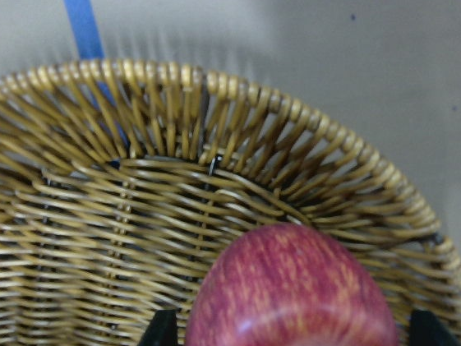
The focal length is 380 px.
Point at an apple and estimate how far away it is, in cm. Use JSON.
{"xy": [290, 316], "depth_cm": 10.8}
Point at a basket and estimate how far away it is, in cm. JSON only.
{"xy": [131, 167], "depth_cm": 16.1}
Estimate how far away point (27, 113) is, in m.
0.138
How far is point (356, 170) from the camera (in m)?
0.139
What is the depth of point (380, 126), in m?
0.160
